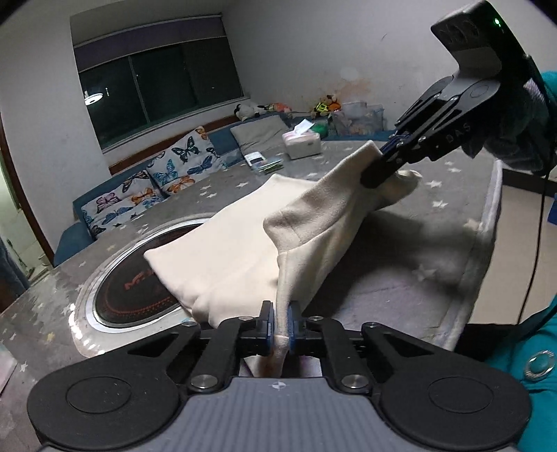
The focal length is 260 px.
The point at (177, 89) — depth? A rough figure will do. About 251 cm.
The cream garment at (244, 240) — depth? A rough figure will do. About 33 cm.
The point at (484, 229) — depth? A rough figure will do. About 22 cm.
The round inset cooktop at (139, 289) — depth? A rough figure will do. About 31 cm.
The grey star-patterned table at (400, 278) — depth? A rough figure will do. About 21 cm.
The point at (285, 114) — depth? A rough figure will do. About 259 cm.
